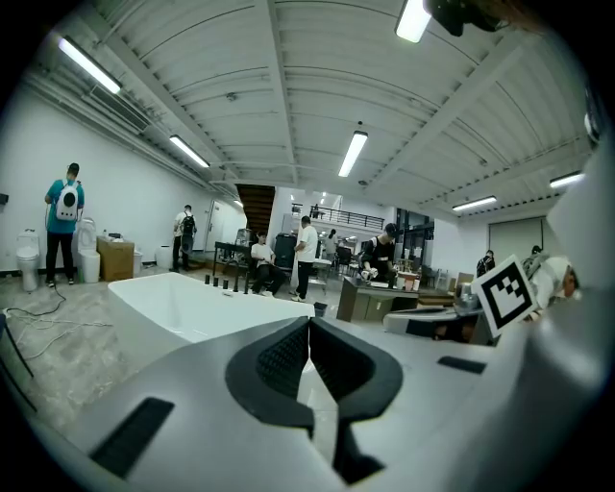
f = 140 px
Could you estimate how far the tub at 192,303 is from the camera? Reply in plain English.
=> The tub at 192,303 has a depth from the camera of 1.12 metres.
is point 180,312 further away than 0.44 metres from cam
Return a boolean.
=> true
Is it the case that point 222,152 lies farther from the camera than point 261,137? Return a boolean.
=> true
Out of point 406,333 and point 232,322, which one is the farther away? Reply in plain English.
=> Between point 232,322 and point 406,333, the one that lies farther from the camera is point 232,322.
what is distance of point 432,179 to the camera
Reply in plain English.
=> Measured from the camera, point 432,179 is 2.44 metres away.
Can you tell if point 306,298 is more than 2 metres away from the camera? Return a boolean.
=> true
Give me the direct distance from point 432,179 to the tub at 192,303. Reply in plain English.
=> Going straight from point 432,179 to the tub at 192,303 covers 4.57 metres.
